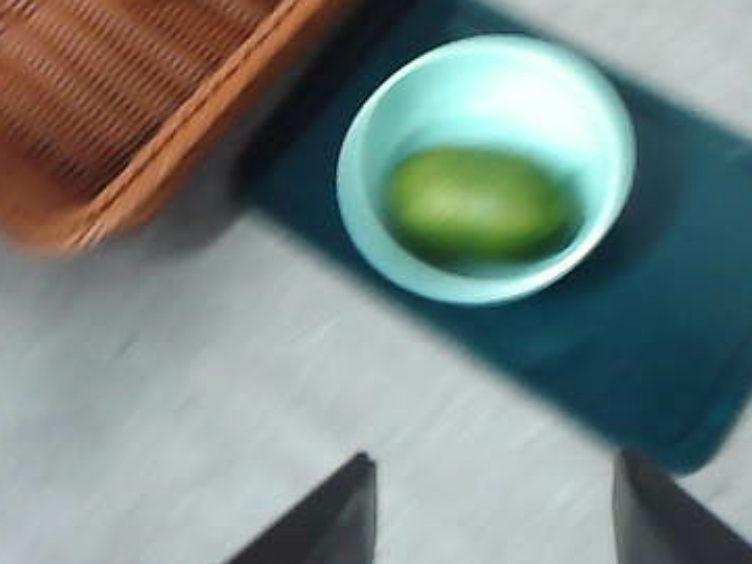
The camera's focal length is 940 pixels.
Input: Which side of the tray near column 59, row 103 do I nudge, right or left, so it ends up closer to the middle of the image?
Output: left
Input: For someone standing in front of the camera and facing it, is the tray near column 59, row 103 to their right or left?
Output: right
